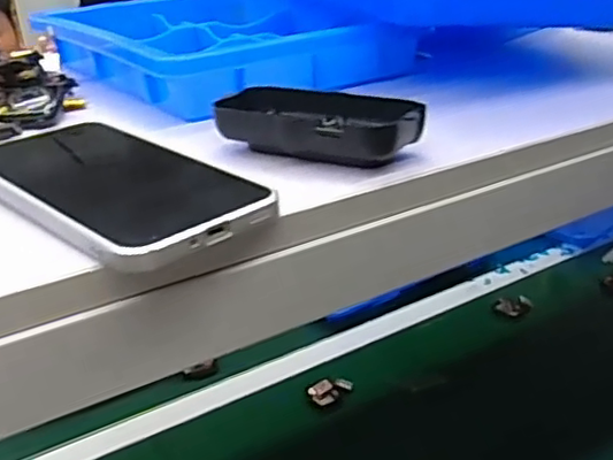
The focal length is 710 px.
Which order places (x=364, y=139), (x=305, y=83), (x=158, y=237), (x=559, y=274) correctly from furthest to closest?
(x=559, y=274) → (x=305, y=83) → (x=364, y=139) → (x=158, y=237)

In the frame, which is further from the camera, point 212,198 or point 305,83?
point 305,83

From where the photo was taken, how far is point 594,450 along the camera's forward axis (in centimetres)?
107.9

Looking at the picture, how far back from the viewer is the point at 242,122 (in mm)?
369

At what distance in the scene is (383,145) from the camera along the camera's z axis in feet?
1.105

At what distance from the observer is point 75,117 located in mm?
476

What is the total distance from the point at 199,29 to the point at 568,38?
33.0 centimetres

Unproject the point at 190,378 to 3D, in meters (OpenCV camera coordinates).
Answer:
(-0.143, 0.184, 0.882)

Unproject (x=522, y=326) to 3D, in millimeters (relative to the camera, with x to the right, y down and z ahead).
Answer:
(341, 151, 1098)

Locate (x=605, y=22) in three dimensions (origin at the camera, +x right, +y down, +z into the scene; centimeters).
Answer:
(22.7, -15.7, 52.5)

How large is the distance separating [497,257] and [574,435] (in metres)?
0.305

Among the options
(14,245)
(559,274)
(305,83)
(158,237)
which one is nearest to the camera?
(158,237)

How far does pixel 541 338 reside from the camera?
109.4 cm

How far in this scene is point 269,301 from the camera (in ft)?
4.511

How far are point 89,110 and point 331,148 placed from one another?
0.216 metres

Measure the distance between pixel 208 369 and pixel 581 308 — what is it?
1.897 feet

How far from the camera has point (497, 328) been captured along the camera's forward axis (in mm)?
1109

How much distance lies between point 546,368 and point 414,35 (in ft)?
2.450

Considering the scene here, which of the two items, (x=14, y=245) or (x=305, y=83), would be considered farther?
(x=305, y=83)

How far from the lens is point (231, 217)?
285mm

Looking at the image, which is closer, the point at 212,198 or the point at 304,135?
the point at 212,198

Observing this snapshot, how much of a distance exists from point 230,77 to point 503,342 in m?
0.797

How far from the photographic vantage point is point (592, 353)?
1.077 m
